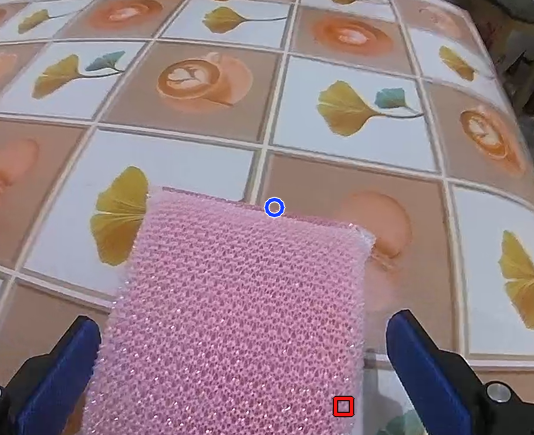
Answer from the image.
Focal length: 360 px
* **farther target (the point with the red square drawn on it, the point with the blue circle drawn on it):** point with the blue circle drawn on it
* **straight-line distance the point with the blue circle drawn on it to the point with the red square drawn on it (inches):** 3.7
